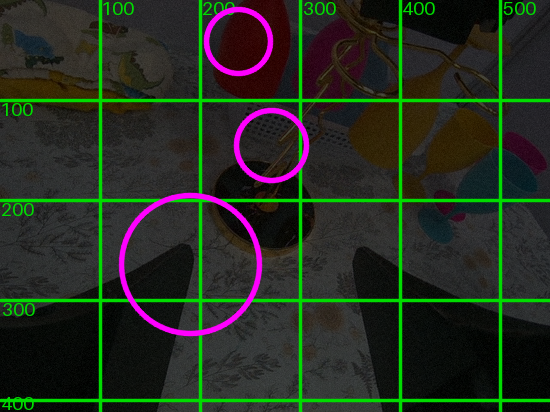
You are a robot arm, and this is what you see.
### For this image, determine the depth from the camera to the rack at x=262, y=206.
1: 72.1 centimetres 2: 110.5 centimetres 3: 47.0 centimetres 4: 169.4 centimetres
3

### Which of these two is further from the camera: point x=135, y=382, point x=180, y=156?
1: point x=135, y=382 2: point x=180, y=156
2

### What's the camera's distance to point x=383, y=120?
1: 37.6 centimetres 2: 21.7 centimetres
1

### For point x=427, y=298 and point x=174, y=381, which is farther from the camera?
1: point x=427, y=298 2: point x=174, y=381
2

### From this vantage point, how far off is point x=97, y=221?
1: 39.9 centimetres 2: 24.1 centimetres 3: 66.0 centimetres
1

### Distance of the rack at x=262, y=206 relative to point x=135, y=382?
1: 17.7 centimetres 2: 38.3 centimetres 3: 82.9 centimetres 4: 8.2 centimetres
2

